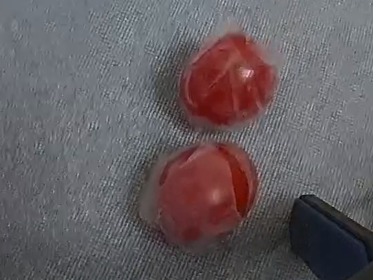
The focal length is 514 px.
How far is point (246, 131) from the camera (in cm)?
16.3
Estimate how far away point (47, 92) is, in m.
0.171
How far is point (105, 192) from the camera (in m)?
0.156
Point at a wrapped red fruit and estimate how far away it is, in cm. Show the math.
Position in the image: (200, 195)
Edge pixels: (161, 233), (240, 149)
Size in the image = sqrt((240 - 161)^2 + (233 - 149)^2) = 115 px
Actual size ≈ 3.2 cm
Depth = focal length * actual size / size in the image = 514 * 3.2 / 115 = 14.3 cm
